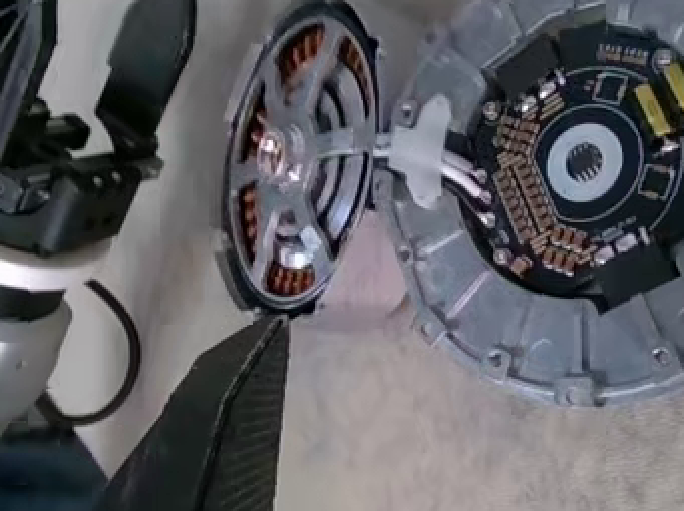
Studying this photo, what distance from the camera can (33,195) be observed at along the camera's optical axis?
26.2cm

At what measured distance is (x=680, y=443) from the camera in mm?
140

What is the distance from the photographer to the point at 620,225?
5.63 inches

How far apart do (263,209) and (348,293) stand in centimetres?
3.9

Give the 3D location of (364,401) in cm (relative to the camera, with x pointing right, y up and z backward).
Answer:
(0.7, -4.1, -22.5)

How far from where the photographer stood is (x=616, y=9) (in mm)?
147

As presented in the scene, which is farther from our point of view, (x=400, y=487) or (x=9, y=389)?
(x=9, y=389)

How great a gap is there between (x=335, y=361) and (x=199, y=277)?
0.102m

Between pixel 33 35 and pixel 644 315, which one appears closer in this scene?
pixel 644 315

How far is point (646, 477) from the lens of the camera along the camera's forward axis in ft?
0.480

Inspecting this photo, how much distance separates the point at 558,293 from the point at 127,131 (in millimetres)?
194

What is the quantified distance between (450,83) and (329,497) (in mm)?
129

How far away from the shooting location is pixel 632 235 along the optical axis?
5.54 inches

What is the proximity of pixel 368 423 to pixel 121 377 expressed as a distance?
19.6 centimetres

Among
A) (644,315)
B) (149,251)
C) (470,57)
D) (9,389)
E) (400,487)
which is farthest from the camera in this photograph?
(149,251)

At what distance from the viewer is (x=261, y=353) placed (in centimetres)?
9.3

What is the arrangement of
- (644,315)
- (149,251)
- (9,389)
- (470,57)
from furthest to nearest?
1. (149,251)
2. (9,389)
3. (470,57)
4. (644,315)

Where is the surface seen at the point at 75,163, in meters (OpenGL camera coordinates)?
(-0.091, 0.032, -0.277)

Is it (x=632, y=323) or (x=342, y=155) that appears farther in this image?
(x=342, y=155)

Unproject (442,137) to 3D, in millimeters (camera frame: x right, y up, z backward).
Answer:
(22, 25, -168)

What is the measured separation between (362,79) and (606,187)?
6.9 centimetres

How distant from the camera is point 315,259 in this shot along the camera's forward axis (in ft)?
0.653

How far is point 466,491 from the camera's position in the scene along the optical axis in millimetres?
189
